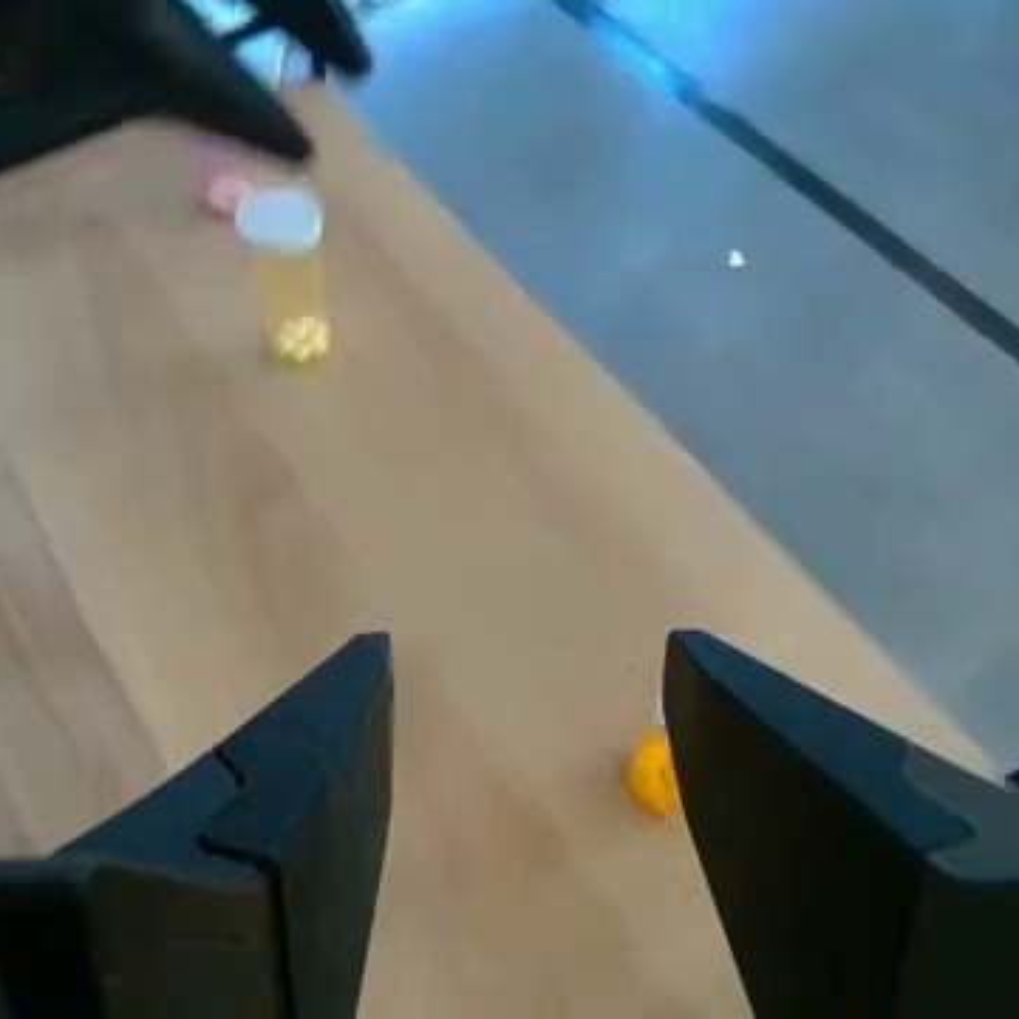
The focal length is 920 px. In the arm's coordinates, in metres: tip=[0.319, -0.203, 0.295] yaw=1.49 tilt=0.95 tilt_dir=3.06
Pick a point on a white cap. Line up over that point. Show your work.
White cap: at (278, 216)
Spot straight below the gripper: (494, 916)
Error right in the picture ≈ -0.067 m
Error up in the picture ≈ 0.191 m
Picture right, in the arm's axes = (cos(yaw), sin(yaw)) = (cos(1.49), sin(1.49)) = (0.081, 0.997)
Picture up, in the arm's axes = (-sin(yaw), cos(yaw)) = (-0.997, 0.081)
Move = error right × picture right + error up × picture up = -0.067 × (0.081, 0.997) + 0.191 × (-0.997, 0.081) = (-0.196, -0.051) m
Target = tip + move = (0.319, -0.203) + (-0.196, -0.051) = (0.123, -0.254) m
Length of the move = √((-0.196)² + (-0.051)²) = 0.203 m
Already lined up (within 0.02 m)? 0.203 ≥ 0.02, so no
